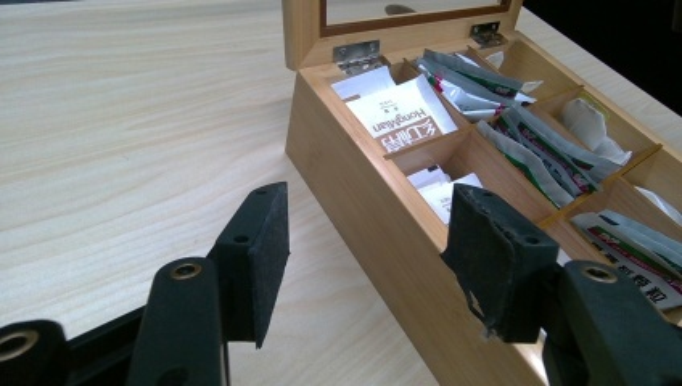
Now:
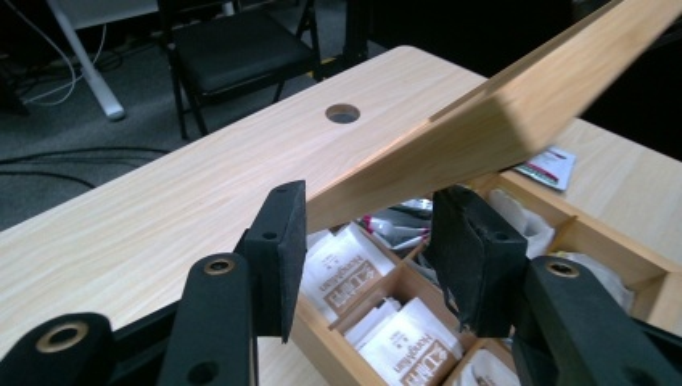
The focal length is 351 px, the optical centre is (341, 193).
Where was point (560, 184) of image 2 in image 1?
hidden
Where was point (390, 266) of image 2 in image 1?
[455, 128]
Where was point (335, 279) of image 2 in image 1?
[391, 123]
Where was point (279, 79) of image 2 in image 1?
out of view
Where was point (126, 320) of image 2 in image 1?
[130, 126]
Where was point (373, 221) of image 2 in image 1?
[444, 83]
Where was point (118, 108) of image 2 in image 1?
out of view
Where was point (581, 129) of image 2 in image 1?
[646, 101]
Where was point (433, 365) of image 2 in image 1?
hidden
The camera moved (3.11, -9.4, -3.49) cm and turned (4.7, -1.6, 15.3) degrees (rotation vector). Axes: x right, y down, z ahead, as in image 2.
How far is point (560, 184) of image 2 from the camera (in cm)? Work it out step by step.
In image 1: hidden, so can't triangulate
Depth ≈ 40.7 cm
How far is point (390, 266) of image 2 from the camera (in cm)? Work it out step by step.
In image 1: (455, 128)
Lens distortion: small
Without the rotation = (455, 128) rotated by (-4.7, 1.6, -15.3) degrees = (447, 128)
Disparity in y = 128 − 266 = -138 px
Pixels from centre = 128 − 193 = -65 px
Depth = (focal length × move down − pixels from centre × move ahead) ÷ disparity = (351 × (-9.4) − (-65) × (-3.49)) ÷ (-138) = (-3299.4 − 226.85) ÷ (-138) = -3526.25 ÷ (-138) = 25.6 cm
